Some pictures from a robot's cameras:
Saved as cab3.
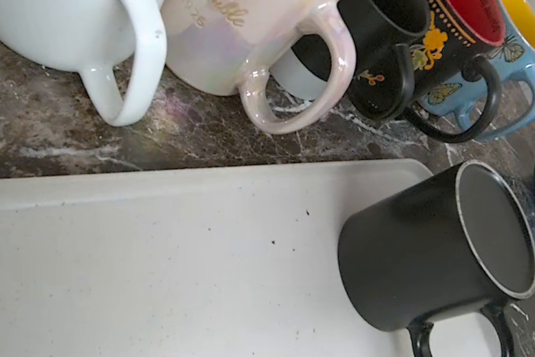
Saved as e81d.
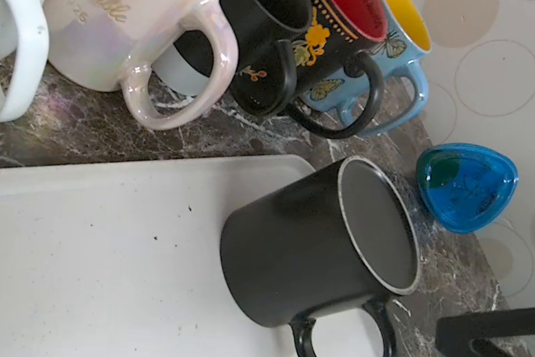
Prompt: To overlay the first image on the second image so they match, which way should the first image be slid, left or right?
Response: left

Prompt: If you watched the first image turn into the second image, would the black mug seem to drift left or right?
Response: left

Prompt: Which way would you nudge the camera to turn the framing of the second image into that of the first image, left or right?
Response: left

